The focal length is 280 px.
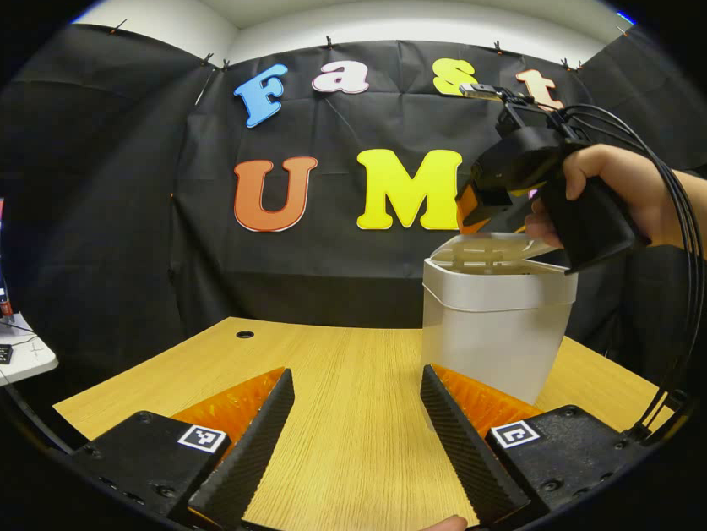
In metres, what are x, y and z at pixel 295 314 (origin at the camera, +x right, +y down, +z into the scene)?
(-0.190, 0.183, 0.854)

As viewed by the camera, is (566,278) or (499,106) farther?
(499,106)

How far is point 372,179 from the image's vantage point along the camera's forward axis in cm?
81.9

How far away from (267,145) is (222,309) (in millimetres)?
685

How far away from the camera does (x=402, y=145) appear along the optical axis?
80.7cm

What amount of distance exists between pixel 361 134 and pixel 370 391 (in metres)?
0.85

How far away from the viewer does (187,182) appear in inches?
31.89

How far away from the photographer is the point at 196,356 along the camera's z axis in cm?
49.4

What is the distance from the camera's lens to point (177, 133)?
756 millimetres

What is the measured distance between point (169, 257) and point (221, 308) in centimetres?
29.2

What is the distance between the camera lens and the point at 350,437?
0.996 ft

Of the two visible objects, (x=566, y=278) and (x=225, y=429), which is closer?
(x=225, y=429)

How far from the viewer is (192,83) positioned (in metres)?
0.72

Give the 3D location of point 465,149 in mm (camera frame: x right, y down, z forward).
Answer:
(386, -454, 795)

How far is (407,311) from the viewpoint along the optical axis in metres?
0.80

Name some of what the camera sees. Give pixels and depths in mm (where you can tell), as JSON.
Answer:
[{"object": "wooden desk", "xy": [329, 389], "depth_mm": 434}, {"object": "white desktop bin", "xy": [493, 334], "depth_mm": 253}, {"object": "small white side table", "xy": [16, 355]}]

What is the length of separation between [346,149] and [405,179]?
0.747 ft

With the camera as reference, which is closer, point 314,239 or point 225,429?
point 225,429
